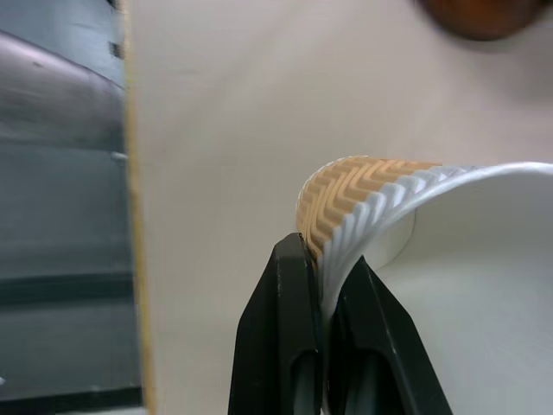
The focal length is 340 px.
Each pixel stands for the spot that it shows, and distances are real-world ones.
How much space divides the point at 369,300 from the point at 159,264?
14.7cm

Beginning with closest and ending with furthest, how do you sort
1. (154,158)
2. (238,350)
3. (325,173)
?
(238,350)
(325,173)
(154,158)

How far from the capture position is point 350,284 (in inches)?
2.59

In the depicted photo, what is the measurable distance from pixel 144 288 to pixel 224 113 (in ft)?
0.343

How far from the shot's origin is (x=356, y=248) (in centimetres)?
6.5

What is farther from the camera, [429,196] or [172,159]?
[172,159]

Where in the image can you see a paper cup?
(406,208)

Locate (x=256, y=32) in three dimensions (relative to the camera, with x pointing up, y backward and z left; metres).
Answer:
(0.093, -0.181, 0.009)

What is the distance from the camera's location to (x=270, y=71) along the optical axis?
185 mm

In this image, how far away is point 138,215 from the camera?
0.181m

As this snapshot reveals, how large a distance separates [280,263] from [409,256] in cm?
6.9

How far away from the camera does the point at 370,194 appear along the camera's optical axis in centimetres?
6.8

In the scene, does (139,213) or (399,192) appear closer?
(399,192)

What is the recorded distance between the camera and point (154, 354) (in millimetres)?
191

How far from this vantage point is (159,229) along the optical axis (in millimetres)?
184

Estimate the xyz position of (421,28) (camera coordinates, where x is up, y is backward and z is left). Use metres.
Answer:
(0.103, -0.197, -0.086)

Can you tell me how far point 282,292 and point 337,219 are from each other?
19mm

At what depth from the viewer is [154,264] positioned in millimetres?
186
